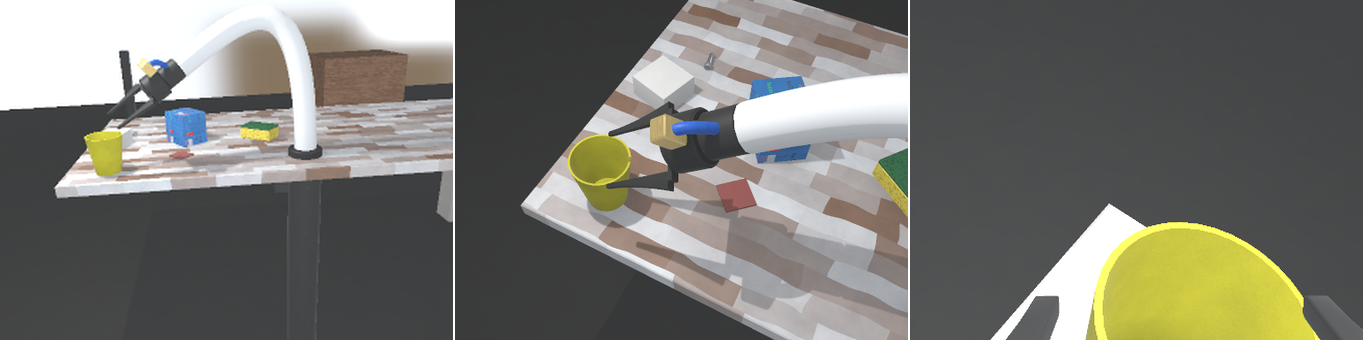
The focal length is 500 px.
Operator: What depth would a depth sensor at the camera report for the cup at (1197, 330)? In metres, please.
Robot: 0.24
Operator: What's the difference between how far the spot at pixel (1343, 98) is and how far the spot at pixel (1081, 257) is from the camera? In metres, please.
Robot: 1.79
Operator: nearer the camera? the spot at pixel (960, 216) or the spot at pixel (1313, 231)
Robot: spot at pixel (960, 216)
